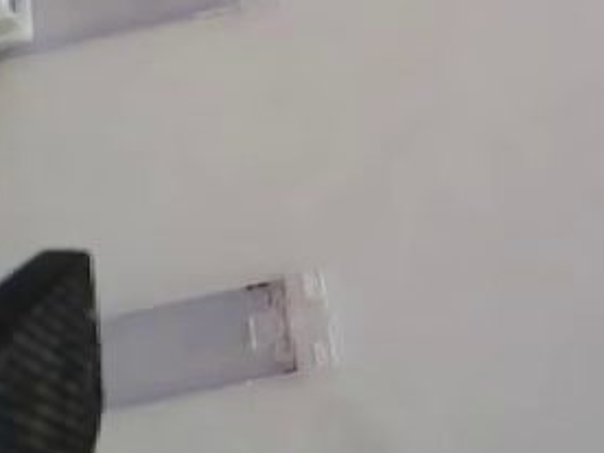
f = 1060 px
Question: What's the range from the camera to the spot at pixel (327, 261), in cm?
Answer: 41.3 cm.

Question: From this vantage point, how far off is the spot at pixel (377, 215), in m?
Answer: 0.412 m.

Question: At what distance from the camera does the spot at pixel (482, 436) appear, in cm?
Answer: 39.4 cm.

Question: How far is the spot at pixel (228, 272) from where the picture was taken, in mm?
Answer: 419 mm.

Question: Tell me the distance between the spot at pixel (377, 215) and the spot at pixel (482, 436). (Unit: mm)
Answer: 89 mm.

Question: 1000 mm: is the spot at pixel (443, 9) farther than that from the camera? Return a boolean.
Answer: False

